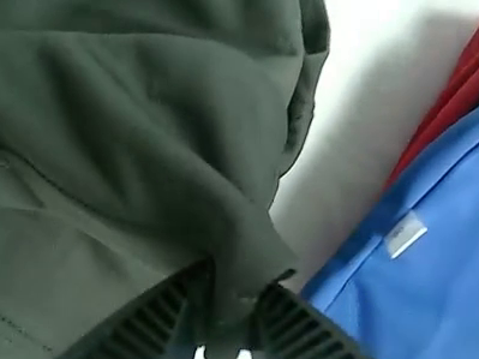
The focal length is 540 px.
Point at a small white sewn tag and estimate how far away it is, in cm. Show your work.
Position in the image: (408, 228)
Opposite edges: (386, 249), (419, 220)
Size in the image = √((419 − 386)² + (249 − 220)²) = 44 px
True size ≈ 1.3 cm
Depth = focal length × true size ÷ size in the image = 540 × 1.3 ÷ 44 = 16.0 cm
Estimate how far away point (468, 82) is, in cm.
18.8
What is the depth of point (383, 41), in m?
0.21
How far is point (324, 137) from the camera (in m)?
0.21
